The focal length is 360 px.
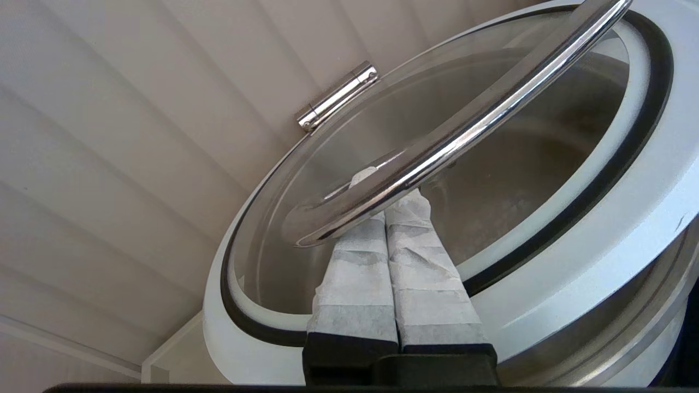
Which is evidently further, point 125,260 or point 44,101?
point 125,260

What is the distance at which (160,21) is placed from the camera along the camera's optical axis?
1.135 ft

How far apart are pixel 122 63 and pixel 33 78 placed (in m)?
0.07

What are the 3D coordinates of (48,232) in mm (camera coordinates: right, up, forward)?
(-323, -32, 375)

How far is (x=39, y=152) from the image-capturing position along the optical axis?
13.49 inches

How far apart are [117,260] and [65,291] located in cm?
6.5

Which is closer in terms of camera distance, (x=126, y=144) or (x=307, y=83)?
(x=126, y=144)

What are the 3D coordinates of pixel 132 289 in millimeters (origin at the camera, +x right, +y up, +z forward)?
(-273, -109, 441)

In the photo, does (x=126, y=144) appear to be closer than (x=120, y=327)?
Yes

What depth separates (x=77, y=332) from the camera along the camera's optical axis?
1.422ft

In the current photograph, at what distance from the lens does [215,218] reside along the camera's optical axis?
0.45 m

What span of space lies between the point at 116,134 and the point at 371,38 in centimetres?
30.7

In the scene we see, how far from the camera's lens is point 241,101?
16.06 inches

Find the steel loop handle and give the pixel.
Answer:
[464, 131]

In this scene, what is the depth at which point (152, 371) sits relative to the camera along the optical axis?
0.45 m

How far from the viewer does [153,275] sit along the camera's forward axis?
0.45 meters

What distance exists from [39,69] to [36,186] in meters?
0.12

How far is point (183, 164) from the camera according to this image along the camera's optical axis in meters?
0.41
